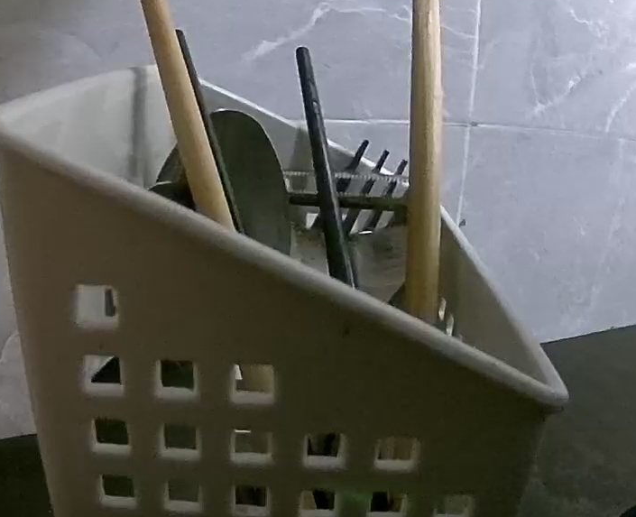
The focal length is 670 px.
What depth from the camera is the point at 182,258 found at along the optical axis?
75 mm

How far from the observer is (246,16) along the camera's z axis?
0.264 meters

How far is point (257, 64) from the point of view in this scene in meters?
0.273

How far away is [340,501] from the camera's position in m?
0.085

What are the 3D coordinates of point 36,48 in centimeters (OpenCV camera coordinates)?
(-10.5, -8.4, 23.0)

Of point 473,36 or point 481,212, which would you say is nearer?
point 473,36

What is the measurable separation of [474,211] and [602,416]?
130mm

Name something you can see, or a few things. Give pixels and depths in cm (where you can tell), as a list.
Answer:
- spoon (254, 179)
- white basket (272, 467): 8.4 cm
- fork (386, 180)

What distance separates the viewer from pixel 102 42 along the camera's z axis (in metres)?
0.241

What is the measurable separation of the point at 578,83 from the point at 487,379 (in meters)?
0.324

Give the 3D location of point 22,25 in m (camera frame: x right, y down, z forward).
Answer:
(-0.110, -0.092, 0.225)

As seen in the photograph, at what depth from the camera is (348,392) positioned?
80 mm

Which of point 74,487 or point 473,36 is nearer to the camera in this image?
point 74,487

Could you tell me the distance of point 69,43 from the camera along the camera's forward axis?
9.28 inches

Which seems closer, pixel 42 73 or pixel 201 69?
pixel 42 73

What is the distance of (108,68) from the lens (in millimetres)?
246

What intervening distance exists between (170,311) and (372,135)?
24.2 centimetres

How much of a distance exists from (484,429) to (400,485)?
14mm
